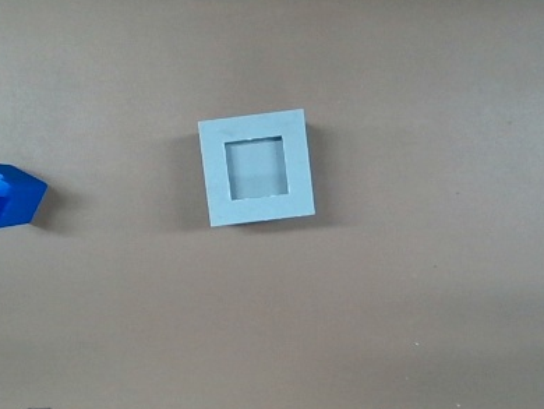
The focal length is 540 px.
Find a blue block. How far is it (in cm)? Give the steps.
Location: (257, 170)
Edge pixels: (250, 115), (263, 221)
Apparent size = √((263 - 250)² + (221 - 115)²) = 107 px
Actual size ≈ 9.1 cm
Distance = focal length × actual size / apparent size = 540 × 9.1 / 107 = 45.9 cm
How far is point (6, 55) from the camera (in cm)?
52.8
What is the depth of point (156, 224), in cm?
54.2
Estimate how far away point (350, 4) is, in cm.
52.4
